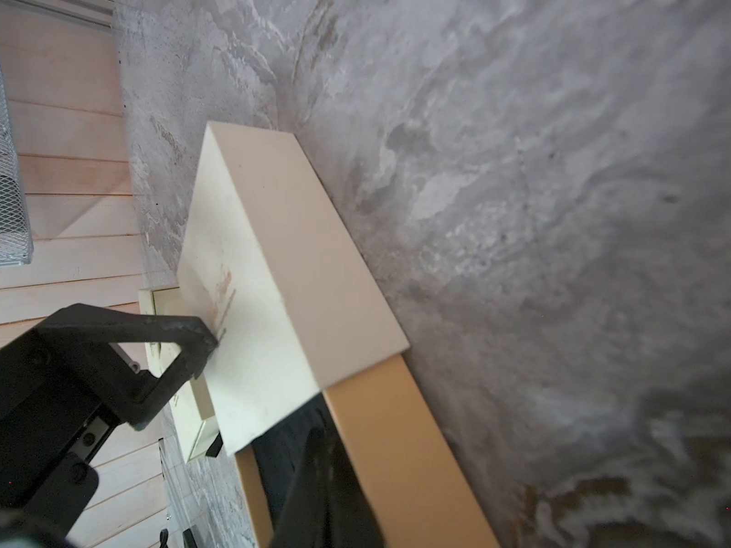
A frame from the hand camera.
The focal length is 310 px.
What's the difference between how far pixel (298, 53) is and how far the tan drawer seen at (381, 450) is from the camera? Reply in plain English. -> Pixel (298, 53) sits 1.6 inches further back.
What's the camera depth reading for pixel (12, 48)? Reply in plain English. -> I'd estimate 14.4 inches.
Which is further off, pixel (25, 453) or pixel (687, 181)? Reply in plain English. -> Pixel (25, 453), it's more distant.
What is the depth value of pixel (78, 227)? Reply in plain English. -> Close to 17.6 inches.
quick check: pixel (360, 325) or pixel (196, 403) closer to cam? Reply in plain English. -> Should be pixel (360, 325).
Find the real distance, not the image one, between pixel (78, 227) and pixel (687, 181). Reply in plain English. -> approx 25.9 inches
Please estimate how far the tan drawer seen at (381, 450) lies from pixel (360, 325). Reply in plain English. -> About 1.2 inches.
